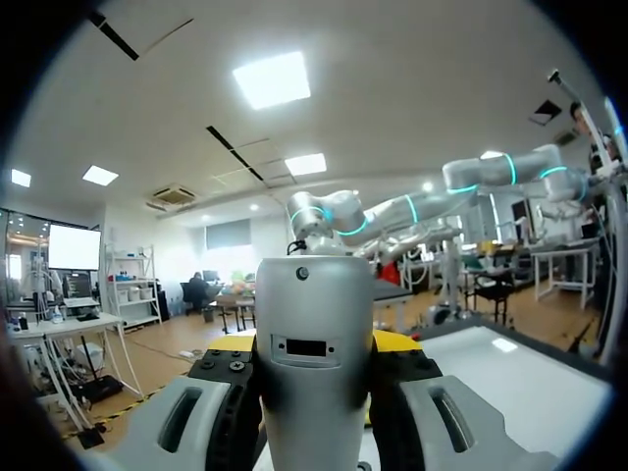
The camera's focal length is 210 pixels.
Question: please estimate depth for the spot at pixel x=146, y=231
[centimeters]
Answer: Roughly 362.0 cm.

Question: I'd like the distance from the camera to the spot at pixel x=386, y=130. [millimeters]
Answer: About 2401 mm.

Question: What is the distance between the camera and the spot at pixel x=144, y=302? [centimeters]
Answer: 328.1 cm.

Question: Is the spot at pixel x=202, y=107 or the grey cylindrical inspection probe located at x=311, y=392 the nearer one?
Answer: Going with the grey cylindrical inspection probe located at x=311, y=392.

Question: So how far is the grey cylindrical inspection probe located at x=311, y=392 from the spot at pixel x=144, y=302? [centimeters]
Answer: approx 519.2 cm

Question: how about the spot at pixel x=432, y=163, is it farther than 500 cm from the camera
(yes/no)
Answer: no

